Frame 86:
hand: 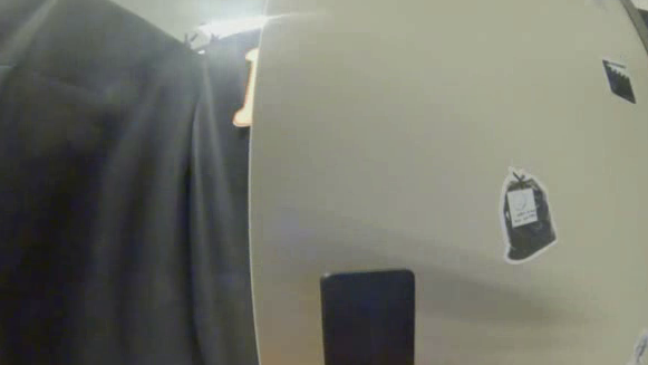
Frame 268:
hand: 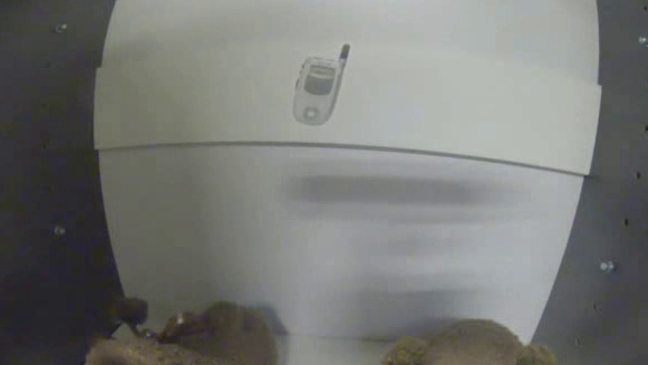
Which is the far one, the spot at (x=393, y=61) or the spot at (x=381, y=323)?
That's the spot at (x=381, y=323).
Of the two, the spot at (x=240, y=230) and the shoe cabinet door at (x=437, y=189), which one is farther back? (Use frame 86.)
Probably the spot at (x=240, y=230).
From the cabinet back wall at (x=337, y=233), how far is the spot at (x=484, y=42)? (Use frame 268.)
Approximately 16.2 centimeters.
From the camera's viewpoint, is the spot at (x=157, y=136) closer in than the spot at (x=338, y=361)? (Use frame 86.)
no
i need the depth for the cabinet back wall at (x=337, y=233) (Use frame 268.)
Depth: 22.3 centimeters.
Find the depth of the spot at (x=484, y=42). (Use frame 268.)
18.8 centimeters or so.
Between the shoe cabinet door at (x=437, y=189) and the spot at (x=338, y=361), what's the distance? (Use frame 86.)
It's about 9.2 centimeters.
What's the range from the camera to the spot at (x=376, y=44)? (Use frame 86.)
It's roughly 16.8 centimeters from the lens.
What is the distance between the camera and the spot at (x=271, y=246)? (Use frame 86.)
Around 14.5 centimeters.
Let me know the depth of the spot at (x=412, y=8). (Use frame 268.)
19.3 centimeters.
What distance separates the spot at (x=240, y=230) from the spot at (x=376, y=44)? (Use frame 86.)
That's roughly 75.5 centimeters.
